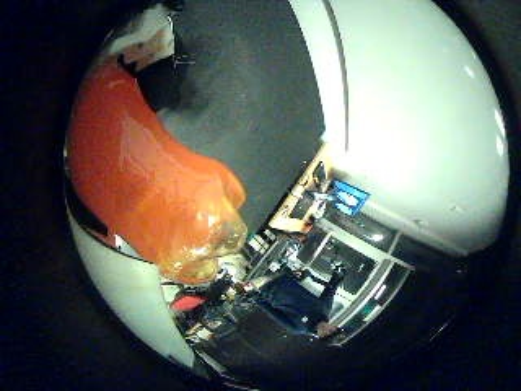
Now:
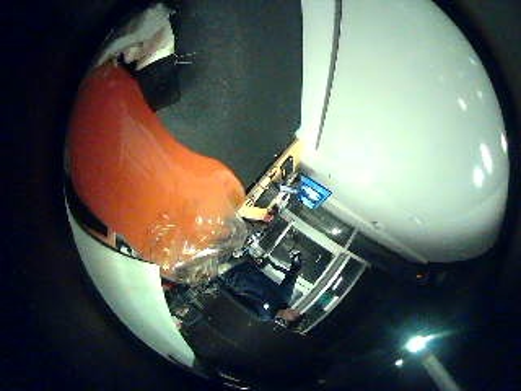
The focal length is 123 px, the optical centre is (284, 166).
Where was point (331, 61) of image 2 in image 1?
[340, 59]
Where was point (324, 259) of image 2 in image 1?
[367, 268]
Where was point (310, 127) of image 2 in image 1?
[335, 129]
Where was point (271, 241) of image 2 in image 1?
[309, 253]
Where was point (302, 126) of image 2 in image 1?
[326, 128]
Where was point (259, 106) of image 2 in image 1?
[279, 114]
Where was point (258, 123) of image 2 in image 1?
[281, 131]
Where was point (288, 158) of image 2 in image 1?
[319, 164]
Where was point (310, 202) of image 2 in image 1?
[347, 209]
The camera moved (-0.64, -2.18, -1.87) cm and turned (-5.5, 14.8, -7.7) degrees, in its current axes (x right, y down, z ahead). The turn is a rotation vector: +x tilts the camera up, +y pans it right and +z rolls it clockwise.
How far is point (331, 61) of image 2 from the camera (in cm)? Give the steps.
Same point in image 1: (340, 59)
Lens distortion: too large to triangulate
Estimated depth ≈ 42.9 cm
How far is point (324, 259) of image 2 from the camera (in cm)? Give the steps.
Same point in image 1: (367, 268)
Lens distortion: too large to triangulate
Estimated depth ≈ 171.8 cm
